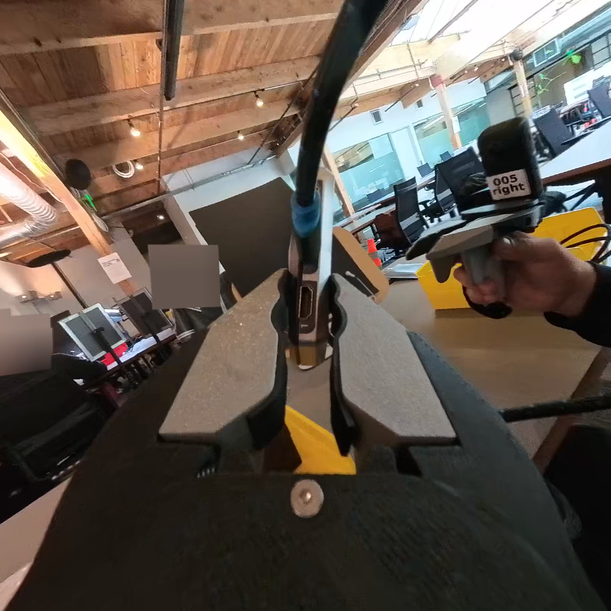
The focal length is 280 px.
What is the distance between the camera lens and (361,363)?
0.082 meters

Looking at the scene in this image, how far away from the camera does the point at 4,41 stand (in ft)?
7.021

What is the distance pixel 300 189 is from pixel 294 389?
1.899 feet

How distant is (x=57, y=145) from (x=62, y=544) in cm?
572.6

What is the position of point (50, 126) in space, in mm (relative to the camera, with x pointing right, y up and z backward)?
(-2892, 2040, -3229)

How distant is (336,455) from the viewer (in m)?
0.303

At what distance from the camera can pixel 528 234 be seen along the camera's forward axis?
280 mm

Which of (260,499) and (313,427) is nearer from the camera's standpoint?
(260,499)

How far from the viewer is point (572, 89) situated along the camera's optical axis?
15.442 ft

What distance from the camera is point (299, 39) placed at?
161.28 inches

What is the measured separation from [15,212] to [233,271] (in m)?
5.734

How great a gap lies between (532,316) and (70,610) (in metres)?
0.621

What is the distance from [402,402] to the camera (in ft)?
0.233

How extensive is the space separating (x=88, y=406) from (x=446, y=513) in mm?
2439

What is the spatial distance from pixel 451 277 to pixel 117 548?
637 millimetres

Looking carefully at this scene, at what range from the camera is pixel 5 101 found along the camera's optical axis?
248.5 cm

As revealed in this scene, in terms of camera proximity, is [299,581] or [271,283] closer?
[299,581]

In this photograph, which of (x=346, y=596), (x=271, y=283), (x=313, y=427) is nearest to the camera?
(x=346, y=596)

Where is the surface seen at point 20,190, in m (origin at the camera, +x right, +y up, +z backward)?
(-3.078, 1.258, -3.090)

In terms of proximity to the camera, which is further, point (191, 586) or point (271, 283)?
point (271, 283)

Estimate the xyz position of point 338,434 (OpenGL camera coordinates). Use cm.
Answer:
(1.0, -3.6, -7.9)

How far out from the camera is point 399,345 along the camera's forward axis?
8.9 centimetres

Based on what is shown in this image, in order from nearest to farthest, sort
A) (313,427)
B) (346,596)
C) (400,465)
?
(346,596), (400,465), (313,427)
